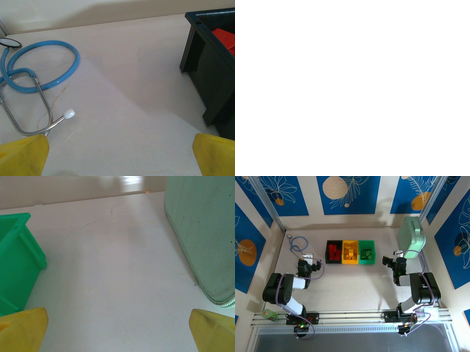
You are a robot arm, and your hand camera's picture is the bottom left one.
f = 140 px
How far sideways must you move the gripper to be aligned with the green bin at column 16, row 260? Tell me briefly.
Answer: That's 121 millimetres left.
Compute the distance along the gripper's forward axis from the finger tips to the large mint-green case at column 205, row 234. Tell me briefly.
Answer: Estimated 94 millimetres.
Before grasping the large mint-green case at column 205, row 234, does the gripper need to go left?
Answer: no
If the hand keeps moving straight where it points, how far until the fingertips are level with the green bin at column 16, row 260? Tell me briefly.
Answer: Close to 83 millimetres.
